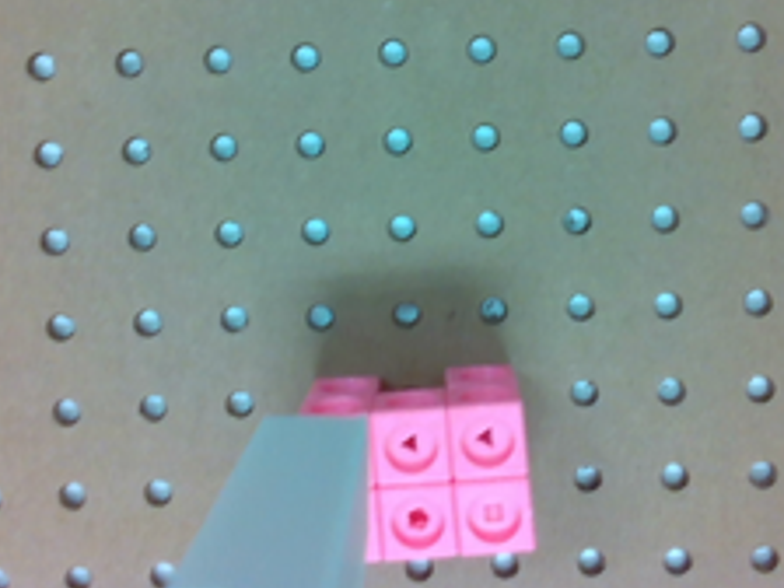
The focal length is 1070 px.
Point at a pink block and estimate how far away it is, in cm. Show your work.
Location: (491, 509)
Endpoints: (460, 520), (530, 514)
Size in the image = sqrt((530 - 460)^2 + (520 - 514)^2) = 70 px
Real size: about 1.8 cm
Depth = focal length * real size / size in the image = 1070 * 1.8 / 70 = 27.5 cm
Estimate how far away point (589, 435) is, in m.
0.31
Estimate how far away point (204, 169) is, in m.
0.31
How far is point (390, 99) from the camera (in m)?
0.30
